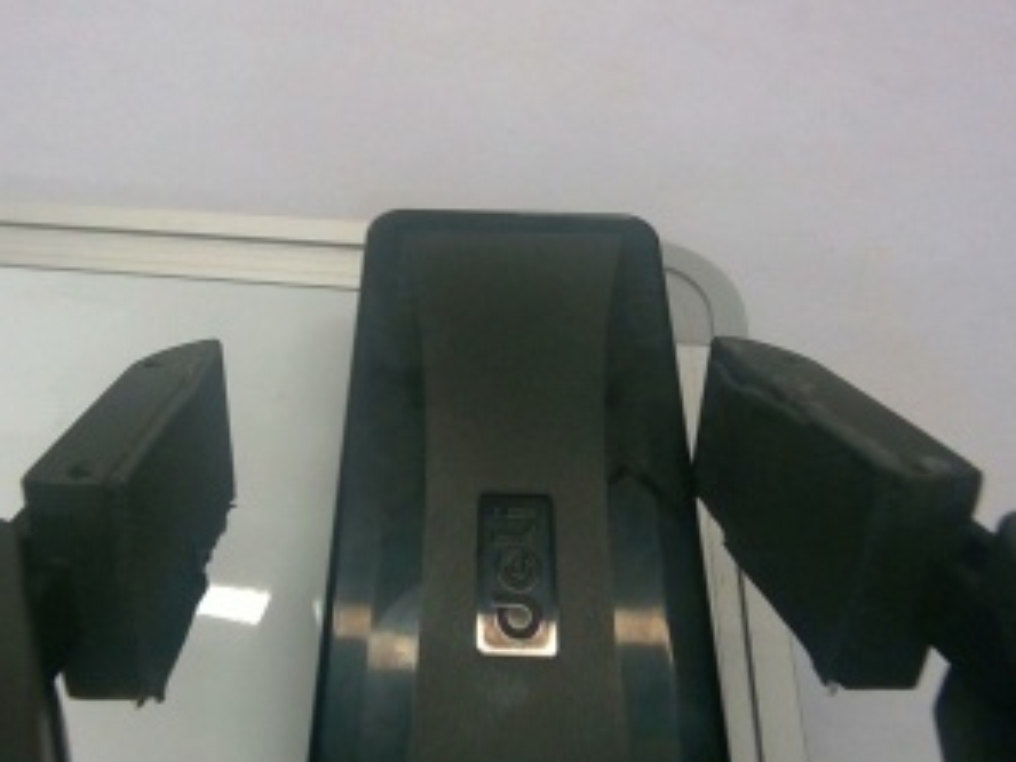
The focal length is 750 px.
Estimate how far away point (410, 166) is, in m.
0.188
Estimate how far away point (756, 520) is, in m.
0.085
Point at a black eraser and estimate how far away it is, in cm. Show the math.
Location: (509, 520)
Edge pixels: (338, 508), (695, 508)
Apparent size = 695 - 338 = 357 px
Physical size ~ 4.6 cm
Depth = focal length * physical size / apparent size = 750 * 4.6 / 357 = 9.7 cm
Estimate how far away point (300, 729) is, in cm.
11.7
